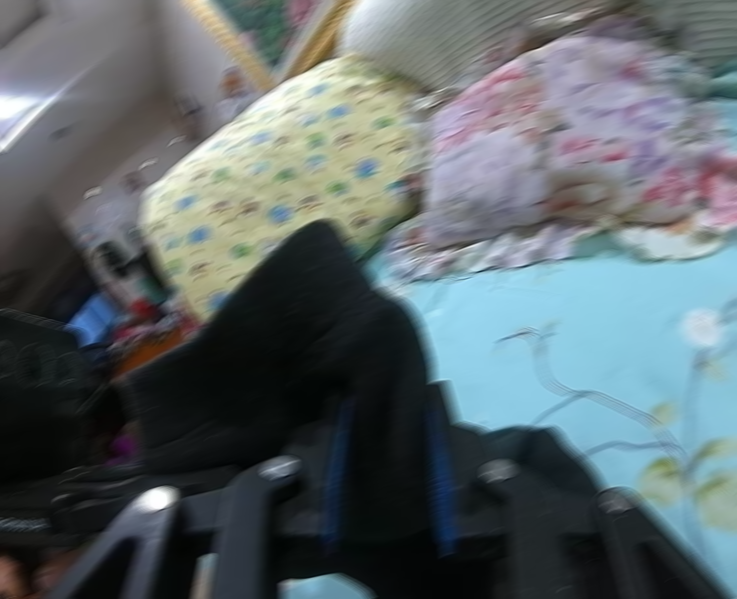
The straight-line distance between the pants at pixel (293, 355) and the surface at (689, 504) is 22 cm.
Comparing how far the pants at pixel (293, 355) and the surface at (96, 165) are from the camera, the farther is the surface at (96, 165).
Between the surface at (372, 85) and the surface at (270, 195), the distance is 26 cm.
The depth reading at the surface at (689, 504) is 14 cm.
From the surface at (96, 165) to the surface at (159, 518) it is 324 cm.
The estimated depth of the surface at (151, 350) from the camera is 240 cm.
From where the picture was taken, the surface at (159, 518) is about 6 cm away.
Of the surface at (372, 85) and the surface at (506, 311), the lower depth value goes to the surface at (506, 311).
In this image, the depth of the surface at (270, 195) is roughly 61 cm.
